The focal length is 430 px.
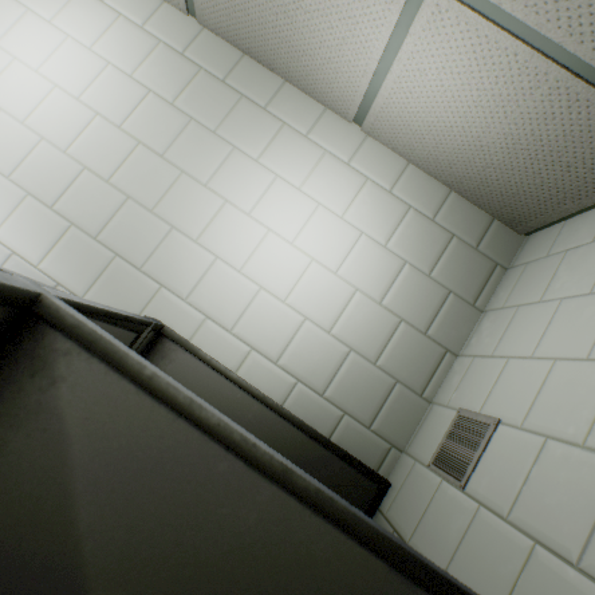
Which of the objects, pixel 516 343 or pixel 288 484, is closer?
pixel 288 484

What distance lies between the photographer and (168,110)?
202 cm

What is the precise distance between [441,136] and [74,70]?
1769 millimetres

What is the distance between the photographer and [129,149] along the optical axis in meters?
1.98

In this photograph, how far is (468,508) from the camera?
135 centimetres

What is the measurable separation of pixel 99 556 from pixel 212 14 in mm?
2178

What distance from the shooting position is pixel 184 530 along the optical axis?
2.35 feet

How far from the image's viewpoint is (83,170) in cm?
194

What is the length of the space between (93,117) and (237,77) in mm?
733

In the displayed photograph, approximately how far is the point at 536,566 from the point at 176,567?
816 mm

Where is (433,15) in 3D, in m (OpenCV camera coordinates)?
(0.43, -0.91, 1.34)

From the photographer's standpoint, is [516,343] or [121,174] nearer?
[516,343]

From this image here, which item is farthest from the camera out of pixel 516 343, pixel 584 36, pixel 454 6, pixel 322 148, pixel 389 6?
pixel 322 148

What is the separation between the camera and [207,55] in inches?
81.7

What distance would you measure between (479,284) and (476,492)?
3.38ft

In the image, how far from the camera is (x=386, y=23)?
1.46m

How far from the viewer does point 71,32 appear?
201cm

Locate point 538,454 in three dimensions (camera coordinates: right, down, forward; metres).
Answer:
(0.65, 0.42, 1.22)

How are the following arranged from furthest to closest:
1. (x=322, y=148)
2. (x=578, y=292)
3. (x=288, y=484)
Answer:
(x=322, y=148) → (x=578, y=292) → (x=288, y=484)

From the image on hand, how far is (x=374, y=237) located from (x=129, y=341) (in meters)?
1.19

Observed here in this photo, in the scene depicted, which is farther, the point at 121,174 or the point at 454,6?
the point at 121,174

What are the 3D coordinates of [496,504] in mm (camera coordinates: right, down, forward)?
(549, 569, 1253)

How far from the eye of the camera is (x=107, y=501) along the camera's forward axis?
2.33 ft
